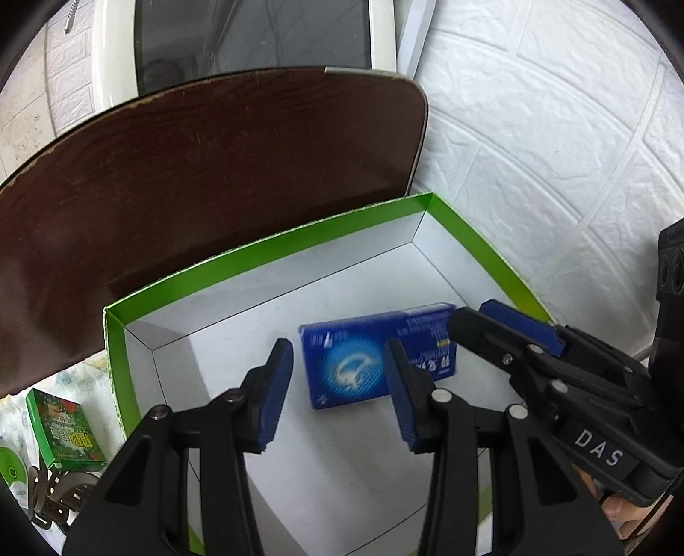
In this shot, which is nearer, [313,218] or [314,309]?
[313,218]

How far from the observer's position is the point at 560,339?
10.5 cm

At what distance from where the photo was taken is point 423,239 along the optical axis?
0.255 m

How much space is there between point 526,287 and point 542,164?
95mm

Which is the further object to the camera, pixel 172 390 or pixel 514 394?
pixel 514 394

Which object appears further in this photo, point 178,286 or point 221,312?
point 221,312

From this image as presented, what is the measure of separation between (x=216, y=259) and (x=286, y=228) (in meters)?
0.052

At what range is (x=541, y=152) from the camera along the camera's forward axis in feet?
0.400

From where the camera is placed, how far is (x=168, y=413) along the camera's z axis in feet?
0.212

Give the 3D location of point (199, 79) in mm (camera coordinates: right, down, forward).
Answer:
(-63, -88, 77)

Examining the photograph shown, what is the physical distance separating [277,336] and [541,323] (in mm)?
179

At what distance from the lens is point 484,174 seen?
17.1 cm

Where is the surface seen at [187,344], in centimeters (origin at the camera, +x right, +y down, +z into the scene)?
(-12.0, 5.1, 17.3)

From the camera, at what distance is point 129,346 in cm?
12.4

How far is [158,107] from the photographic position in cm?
7.3

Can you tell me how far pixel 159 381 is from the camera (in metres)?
0.150

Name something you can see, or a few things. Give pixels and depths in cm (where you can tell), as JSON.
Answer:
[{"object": "white brick-pattern wall", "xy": [556, 127]}, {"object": "old cream monitor", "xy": [256, 34]}, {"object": "brown strap", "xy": [51, 496]}, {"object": "blue box", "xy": [350, 363], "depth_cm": 14.9}, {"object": "dark brown board", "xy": [214, 171], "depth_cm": 11.4}, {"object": "green box", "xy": [64, 433]}]

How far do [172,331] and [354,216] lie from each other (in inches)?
6.35
